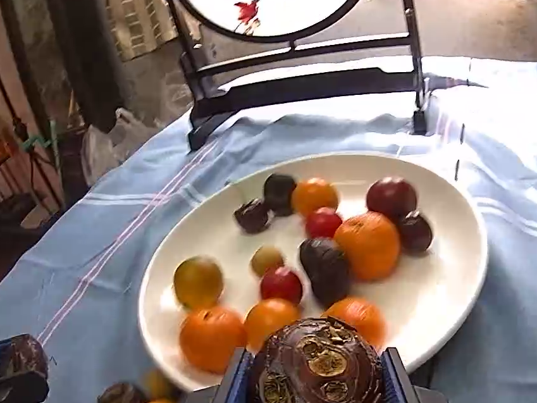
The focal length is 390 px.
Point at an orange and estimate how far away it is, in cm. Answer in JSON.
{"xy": [211, 333], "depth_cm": 22.5}
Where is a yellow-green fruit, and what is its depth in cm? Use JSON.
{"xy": [197, 276], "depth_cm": 27.2}
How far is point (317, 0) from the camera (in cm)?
44.1
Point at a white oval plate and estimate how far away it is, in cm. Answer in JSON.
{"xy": [429, 296], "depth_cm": 24.7}
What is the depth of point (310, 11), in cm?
45.4
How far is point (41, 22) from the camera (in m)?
1.144
